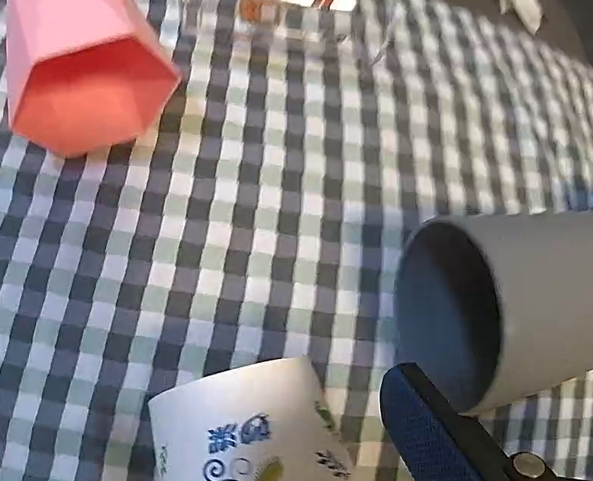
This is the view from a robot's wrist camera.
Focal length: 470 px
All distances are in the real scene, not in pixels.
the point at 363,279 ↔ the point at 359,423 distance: 5.9 centimetres
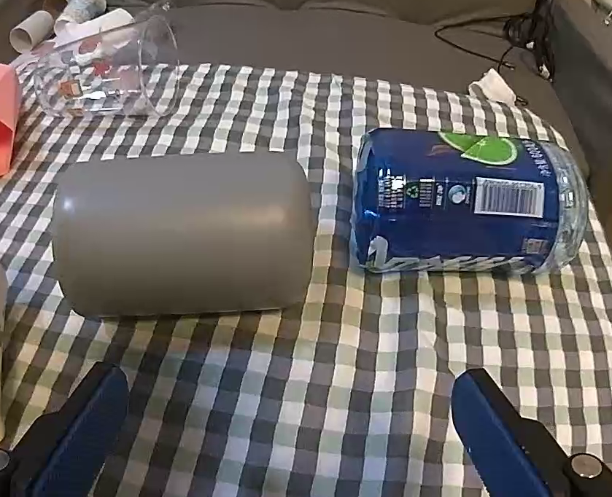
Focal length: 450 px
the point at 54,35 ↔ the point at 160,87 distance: 81.4 centimetres
